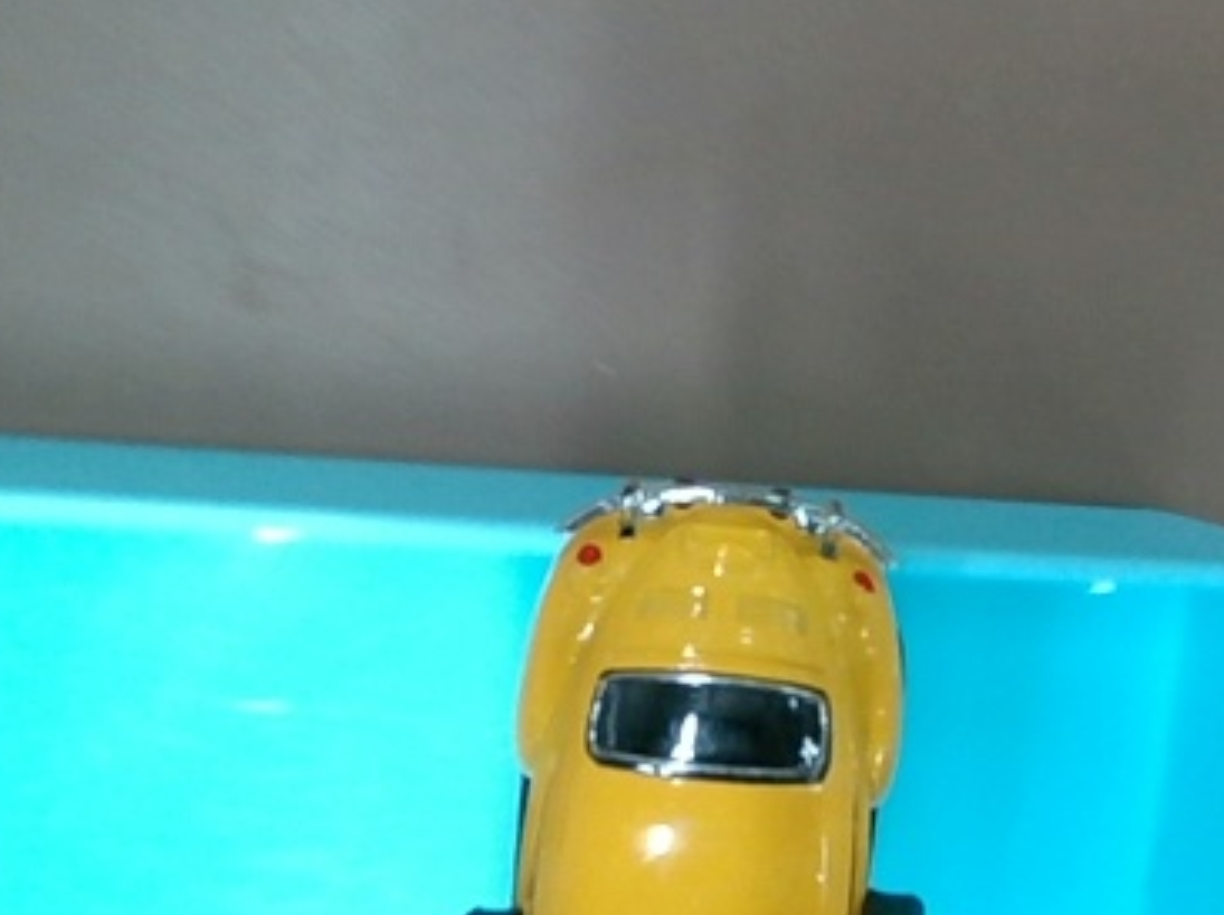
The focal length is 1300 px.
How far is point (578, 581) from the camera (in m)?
0.152
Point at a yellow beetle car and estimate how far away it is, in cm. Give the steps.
Position in the image: (712, 678)
Endpoints: (519, 869), (859, 900)
Span in the image = √((859 - 519)² + (900 - 869)²) = 341 px
Real span ≈ 3.9 cm
Distance from the camera = focal length × real span / span in the image = 1300 × 3.9 / 341 = 14.9 cm
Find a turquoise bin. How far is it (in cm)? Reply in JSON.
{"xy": [102, 755], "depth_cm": 28.0}
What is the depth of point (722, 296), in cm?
28.2
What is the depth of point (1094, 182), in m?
0.289
